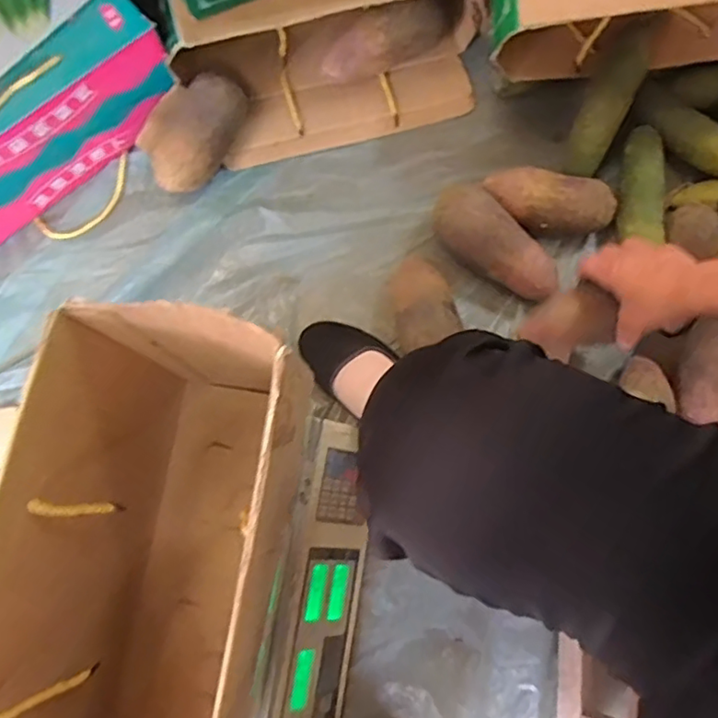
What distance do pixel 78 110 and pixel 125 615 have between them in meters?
0.538

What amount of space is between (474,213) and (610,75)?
0.732 ft

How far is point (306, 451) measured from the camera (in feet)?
1.907

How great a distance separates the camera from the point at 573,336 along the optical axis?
599mm

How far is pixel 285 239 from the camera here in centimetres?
73.4

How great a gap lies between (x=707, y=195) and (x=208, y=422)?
643 mm

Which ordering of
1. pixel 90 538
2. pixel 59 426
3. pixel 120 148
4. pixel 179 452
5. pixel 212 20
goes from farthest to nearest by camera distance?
pixel 120 148
pixel 212 20
pixel 179 452
pixel 90 538
pixel 59 426

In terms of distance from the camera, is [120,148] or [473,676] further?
[120,148]

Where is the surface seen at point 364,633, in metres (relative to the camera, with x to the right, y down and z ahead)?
(0.006, 0.310, 0.648)

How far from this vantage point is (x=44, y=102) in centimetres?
62.8

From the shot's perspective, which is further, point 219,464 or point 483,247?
point 483,247

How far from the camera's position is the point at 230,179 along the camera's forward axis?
0.741 meters

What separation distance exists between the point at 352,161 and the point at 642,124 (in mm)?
369

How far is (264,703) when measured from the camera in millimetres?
549

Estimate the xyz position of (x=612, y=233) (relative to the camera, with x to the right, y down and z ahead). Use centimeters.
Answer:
(31.7, -15.7, 71.8)

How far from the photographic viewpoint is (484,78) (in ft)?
2.500

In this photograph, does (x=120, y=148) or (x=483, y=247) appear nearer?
(x=483, y=247)

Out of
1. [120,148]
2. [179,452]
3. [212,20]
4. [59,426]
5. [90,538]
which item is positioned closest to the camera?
[59,426]

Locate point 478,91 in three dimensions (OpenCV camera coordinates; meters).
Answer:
(0.159, -0.357, 0.766)

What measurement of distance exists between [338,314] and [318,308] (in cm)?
2.5

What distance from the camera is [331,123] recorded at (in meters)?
0.759

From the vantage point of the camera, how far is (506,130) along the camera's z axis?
2.494 feet

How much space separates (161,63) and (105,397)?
1.496 feet
